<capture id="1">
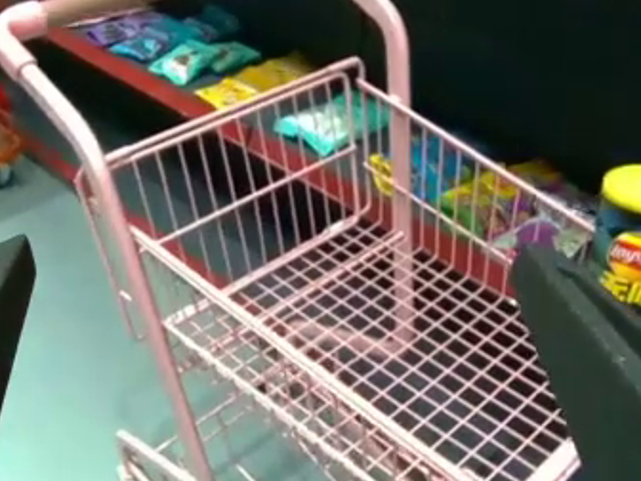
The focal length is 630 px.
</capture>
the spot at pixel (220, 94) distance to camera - 1.21 meters
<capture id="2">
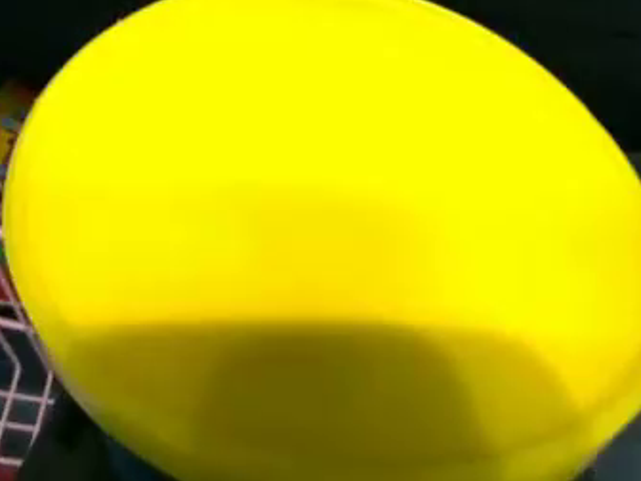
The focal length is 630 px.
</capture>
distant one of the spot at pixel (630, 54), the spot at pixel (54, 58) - the spot at pixel (630, 54)
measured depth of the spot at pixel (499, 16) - 0.74 meters
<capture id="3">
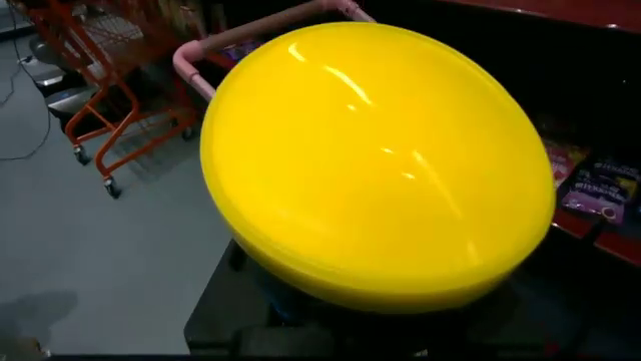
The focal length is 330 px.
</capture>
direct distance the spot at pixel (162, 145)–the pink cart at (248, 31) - 1.33 meters
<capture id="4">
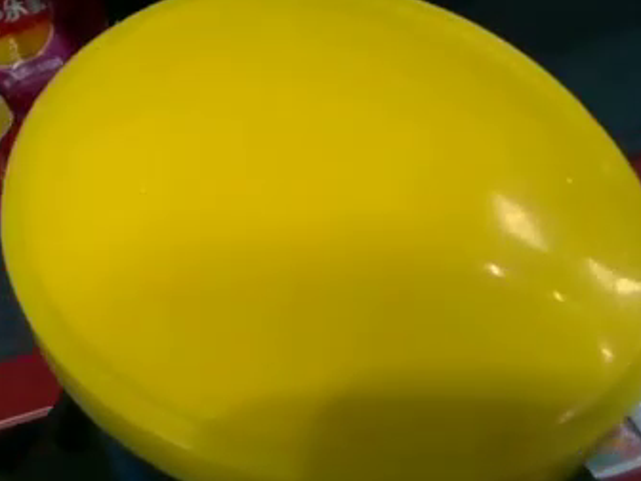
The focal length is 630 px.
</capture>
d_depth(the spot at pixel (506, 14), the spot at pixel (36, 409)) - 0.25 meters
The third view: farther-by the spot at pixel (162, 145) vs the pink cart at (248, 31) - 1.12 meters
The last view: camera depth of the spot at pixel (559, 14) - 0.57 meters
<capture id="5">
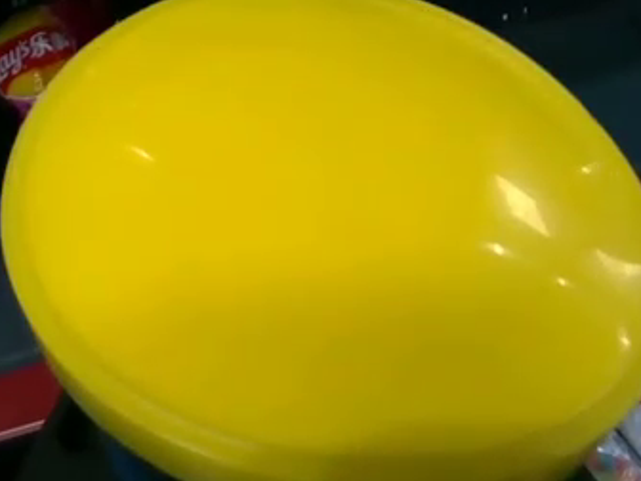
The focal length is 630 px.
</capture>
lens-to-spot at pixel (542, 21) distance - 0.67 meters
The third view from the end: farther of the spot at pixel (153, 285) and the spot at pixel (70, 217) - the spot at pixel (70, 217)
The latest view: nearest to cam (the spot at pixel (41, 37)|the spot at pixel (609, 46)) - the spot at pixel (41, 37)
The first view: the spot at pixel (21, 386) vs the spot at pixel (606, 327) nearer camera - the spot at pixel (606, 327)
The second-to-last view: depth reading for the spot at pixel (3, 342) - 0.34 meters
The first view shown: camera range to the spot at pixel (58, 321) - 1.36 meters
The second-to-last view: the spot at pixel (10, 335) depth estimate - 0.35 meters
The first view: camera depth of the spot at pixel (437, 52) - 1.16 meters
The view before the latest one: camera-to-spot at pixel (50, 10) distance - 0.45 meters
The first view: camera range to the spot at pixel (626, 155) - 1.03 meters
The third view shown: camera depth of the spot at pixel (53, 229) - 1.46 meters
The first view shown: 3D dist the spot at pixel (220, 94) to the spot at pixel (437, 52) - 0.40 meters
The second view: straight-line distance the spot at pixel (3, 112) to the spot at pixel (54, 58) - 0.09 meters
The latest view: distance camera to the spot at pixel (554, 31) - 0.65 meters
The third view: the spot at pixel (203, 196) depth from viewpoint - 1.49 meters
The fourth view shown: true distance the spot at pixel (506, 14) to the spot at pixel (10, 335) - 0.49 meters
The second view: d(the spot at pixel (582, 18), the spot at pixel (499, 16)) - 0.10 meters
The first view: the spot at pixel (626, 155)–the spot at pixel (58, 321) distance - 1.16 meters
